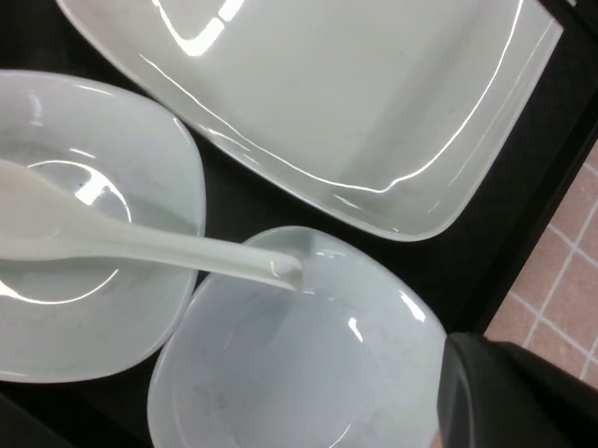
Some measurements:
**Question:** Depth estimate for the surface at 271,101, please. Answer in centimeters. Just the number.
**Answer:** 28.6

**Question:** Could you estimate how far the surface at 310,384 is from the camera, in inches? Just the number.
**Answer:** 10.6

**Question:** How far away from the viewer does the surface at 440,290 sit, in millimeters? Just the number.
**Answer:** 300

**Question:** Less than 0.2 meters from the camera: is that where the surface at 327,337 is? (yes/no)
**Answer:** No

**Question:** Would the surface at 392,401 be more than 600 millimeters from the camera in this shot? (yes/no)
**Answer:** No

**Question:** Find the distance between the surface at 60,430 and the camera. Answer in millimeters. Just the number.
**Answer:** 223

